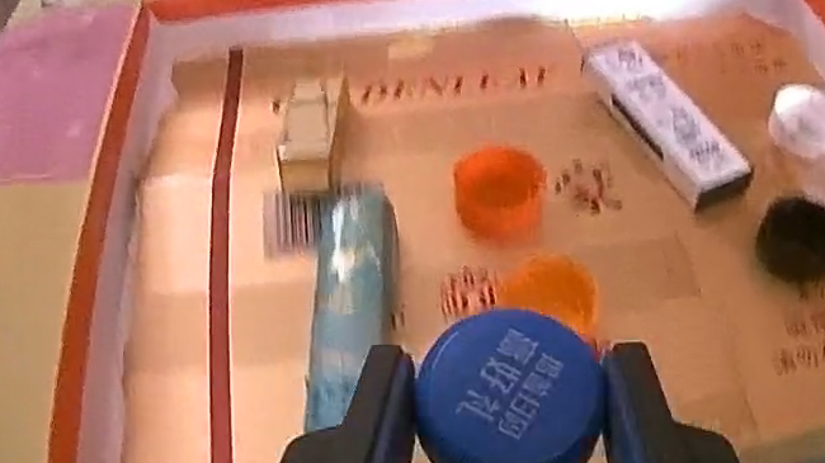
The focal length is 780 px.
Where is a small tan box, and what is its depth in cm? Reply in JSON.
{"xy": [311, 131], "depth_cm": 24.9}
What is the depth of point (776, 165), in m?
0.280
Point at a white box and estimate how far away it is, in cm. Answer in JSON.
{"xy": [663, 135], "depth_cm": 26.9}
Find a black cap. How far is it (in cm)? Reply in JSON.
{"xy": [802, 239], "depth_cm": 24.3}
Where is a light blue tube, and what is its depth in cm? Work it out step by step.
Location: (345, 296)
Edge pixels: (312, 305), (396, 312)
Apparent size = √((396 − 312)² + (312 − 305)²) = 84 px
True size ≈ 2.4 cm
Distance = focal length × true size / apparent size = 780 × 2.4 / 84 = 22.3 cm
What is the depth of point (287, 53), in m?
0.319
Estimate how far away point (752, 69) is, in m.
0.326
